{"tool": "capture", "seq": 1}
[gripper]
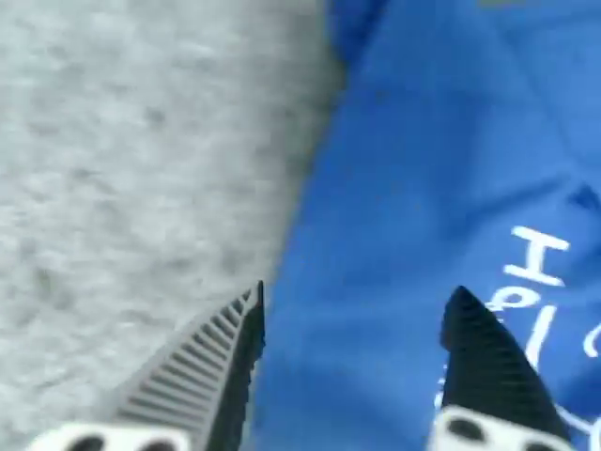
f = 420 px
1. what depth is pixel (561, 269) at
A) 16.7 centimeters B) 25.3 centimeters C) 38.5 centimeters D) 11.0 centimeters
A)
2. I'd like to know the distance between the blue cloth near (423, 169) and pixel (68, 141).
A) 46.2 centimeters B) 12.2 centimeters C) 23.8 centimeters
B)
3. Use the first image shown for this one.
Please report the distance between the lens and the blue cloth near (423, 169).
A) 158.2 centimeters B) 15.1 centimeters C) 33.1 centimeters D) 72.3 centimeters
B)
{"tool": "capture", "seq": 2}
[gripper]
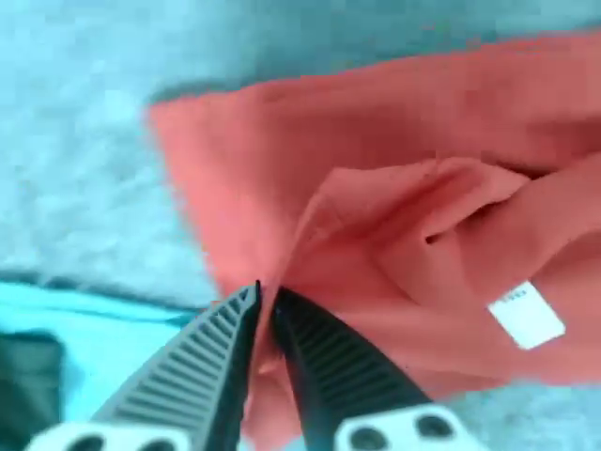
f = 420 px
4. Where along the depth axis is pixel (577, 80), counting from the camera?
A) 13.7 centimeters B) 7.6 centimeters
A)
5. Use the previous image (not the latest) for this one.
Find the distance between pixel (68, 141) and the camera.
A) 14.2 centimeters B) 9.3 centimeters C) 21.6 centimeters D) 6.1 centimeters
A)
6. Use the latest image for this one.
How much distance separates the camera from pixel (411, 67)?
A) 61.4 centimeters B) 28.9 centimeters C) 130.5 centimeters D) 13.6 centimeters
D)
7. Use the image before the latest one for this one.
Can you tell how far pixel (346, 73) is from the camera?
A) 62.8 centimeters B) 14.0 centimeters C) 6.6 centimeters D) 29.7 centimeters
B)
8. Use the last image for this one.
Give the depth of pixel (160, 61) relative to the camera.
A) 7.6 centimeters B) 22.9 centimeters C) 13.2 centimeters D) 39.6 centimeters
C)
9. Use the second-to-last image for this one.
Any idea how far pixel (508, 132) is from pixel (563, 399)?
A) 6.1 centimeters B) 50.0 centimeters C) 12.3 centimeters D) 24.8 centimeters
C)
